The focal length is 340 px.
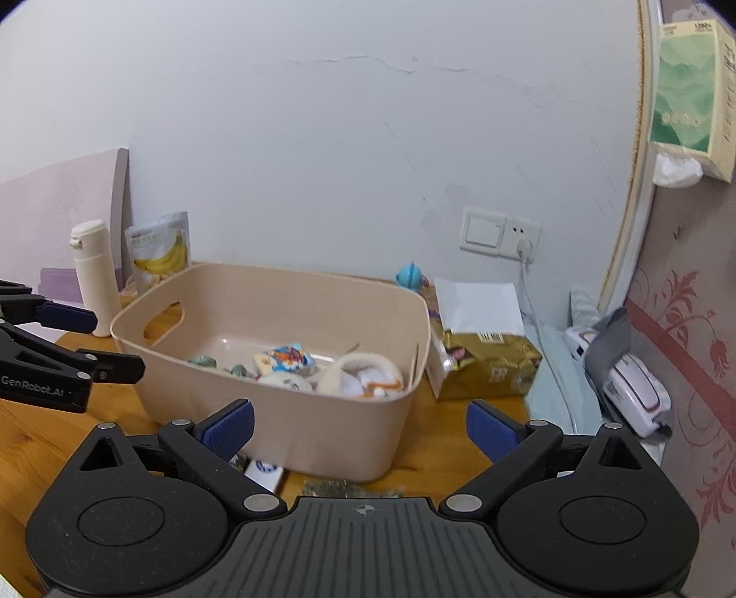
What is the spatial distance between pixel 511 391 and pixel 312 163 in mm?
539

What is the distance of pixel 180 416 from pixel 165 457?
23.7 centimetres

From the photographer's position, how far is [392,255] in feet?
2.298

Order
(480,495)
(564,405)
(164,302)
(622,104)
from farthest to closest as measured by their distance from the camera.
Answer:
(622,104) > (564,405) > (164,302) > (480,495)

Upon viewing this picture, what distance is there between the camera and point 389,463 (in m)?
0.284

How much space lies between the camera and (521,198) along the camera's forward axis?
62.0 centimetres

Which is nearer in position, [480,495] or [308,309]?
[480,495]

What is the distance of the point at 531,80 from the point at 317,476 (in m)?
0.750

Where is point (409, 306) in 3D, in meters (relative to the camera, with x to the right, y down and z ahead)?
(0.049, -0.019, 0.382)

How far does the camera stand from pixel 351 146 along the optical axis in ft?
1.959

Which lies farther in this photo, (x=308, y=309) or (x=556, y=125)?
(x=556, y=125)

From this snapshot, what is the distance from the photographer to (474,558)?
0.043 m

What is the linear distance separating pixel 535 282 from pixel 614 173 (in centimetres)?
32.8

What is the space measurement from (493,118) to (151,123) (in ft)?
2.415

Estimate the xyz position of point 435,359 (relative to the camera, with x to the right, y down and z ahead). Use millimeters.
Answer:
(85, 44, 408)

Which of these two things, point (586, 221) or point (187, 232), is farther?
point (586, 221)

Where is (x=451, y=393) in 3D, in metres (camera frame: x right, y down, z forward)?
(0.102, 0.083, 0.393)

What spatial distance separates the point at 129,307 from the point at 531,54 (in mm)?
789

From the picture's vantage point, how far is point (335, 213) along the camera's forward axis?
666mm

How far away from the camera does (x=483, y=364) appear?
374mm

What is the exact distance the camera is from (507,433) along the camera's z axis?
0.100m

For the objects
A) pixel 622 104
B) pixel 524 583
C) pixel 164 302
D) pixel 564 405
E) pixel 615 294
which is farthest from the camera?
pixel 615 294

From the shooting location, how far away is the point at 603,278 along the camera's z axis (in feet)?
2.239
